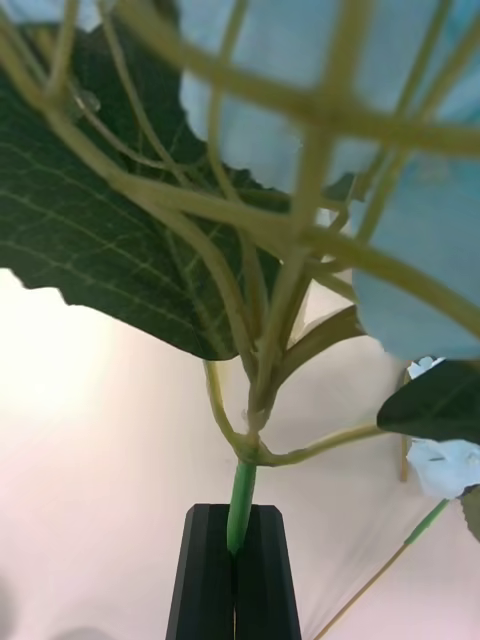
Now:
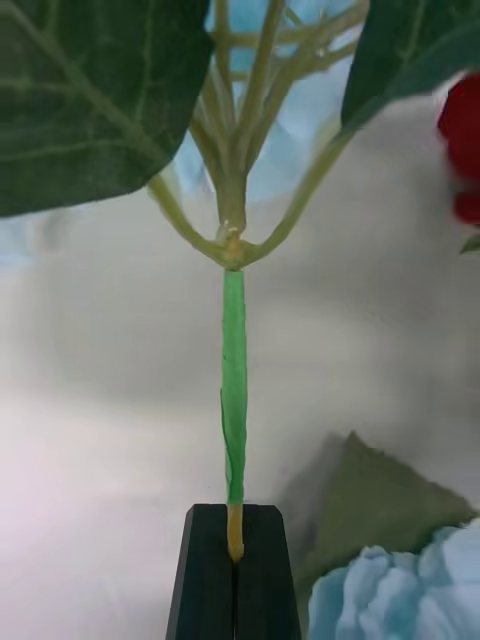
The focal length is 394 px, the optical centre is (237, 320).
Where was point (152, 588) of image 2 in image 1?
[344, 361]
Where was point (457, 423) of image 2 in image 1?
out of view
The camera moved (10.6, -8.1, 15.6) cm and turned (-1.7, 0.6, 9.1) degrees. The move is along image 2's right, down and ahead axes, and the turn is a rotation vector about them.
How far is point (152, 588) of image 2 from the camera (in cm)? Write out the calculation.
Match in image 1: (344, 361)
Lens distortion: too large to triangulate
Depth by eye: about 13.0 cm
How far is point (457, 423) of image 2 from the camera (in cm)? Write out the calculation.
Match in image 1: out of view, so can't triangulate
Depth by eye: about 13.8 cm
